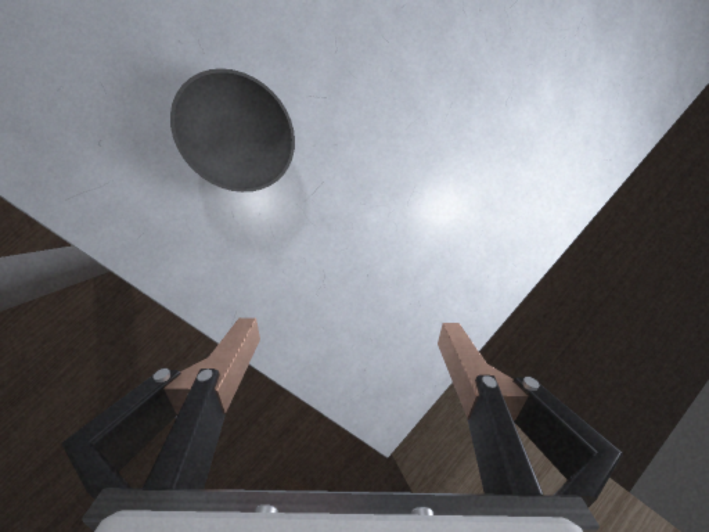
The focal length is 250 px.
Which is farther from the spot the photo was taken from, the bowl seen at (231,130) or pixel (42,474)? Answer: Pixel (42,474)
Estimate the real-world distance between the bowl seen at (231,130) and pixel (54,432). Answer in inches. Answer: Approximately 48.4 in
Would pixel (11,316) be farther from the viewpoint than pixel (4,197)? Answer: Yes
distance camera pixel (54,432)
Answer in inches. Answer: Approximately 31.8 in
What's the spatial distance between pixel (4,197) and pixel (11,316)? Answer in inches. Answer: Approximately 35.5 in
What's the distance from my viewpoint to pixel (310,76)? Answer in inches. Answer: Approximately 10.4 in
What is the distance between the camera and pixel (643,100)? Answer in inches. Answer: Approximately 17.9 in
